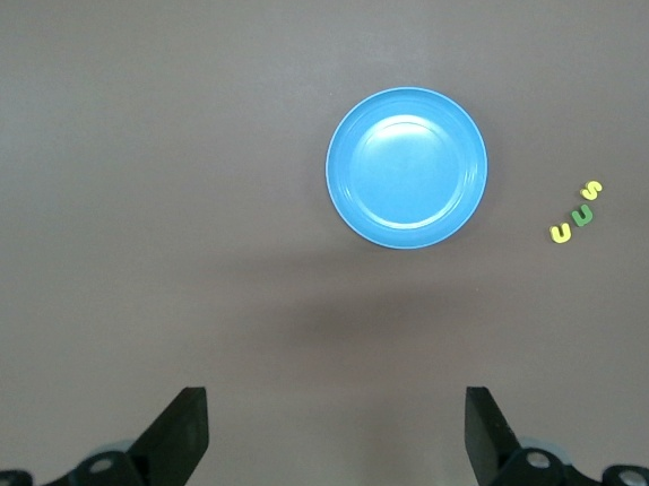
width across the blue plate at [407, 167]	0.200 metres.
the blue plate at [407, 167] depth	0.554 metres.
